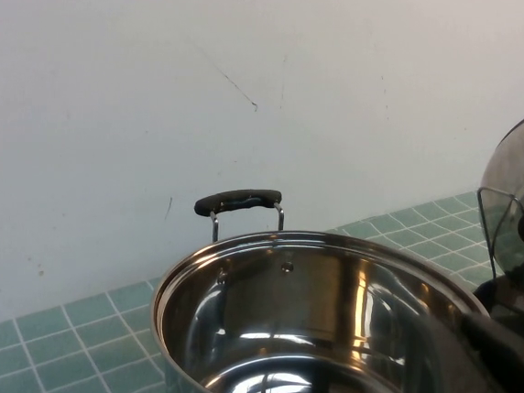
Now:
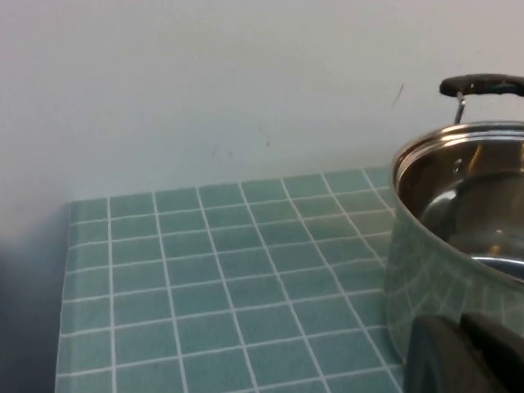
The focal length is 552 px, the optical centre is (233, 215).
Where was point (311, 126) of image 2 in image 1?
[87, 248]
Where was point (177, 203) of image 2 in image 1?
out of view
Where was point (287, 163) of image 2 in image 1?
[66, 288]
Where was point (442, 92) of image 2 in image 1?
[197, 212]
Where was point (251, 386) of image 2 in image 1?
out of view
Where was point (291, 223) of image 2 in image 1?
[74, 357]
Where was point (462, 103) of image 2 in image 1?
[215, 221]
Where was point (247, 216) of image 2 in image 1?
[24, 358]
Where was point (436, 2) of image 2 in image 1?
[187, 122]
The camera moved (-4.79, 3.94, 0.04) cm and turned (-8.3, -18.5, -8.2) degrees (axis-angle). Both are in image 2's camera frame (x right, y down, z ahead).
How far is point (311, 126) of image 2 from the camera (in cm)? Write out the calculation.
Match in image 1: (87, 248)
Lens distortion: small
Corrected for the turn = (87, 248) rotated by (8.3, 18.5, 8.2) degrees = (271, 160)
Shift in x = 271 - 311 = -40 px
Pixels from centre = 271 - 233 = 38 px
Depth = (focal length × move right - pixels from centre × move ahead) / shift = (552 × (-4.79) - 38 × 0.04) / (-40) = (-2644.08 - 1.52) / (-40) = -2645.6 / (-40) = 66.1 cm
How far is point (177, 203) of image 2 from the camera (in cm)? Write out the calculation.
Match in image 1: out of view, so can't triangulate
Depth by eye ≈ 63.8 cm
